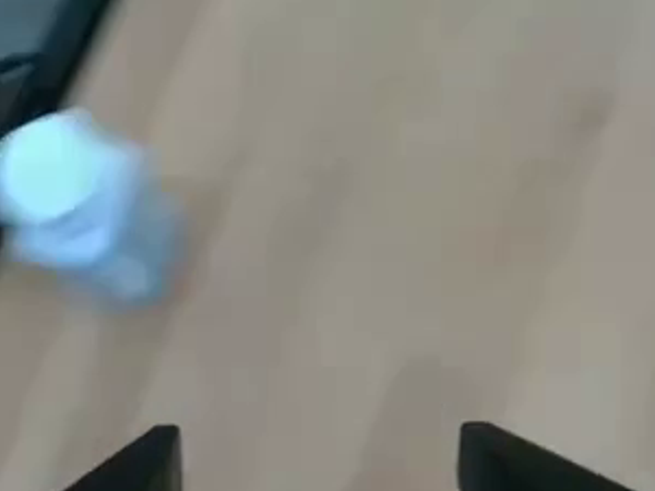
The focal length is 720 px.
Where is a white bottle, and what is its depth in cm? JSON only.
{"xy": [75, 199], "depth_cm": 24.0}
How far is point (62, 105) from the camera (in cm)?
35.1
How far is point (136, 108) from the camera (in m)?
0.342
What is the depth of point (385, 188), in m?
0.308
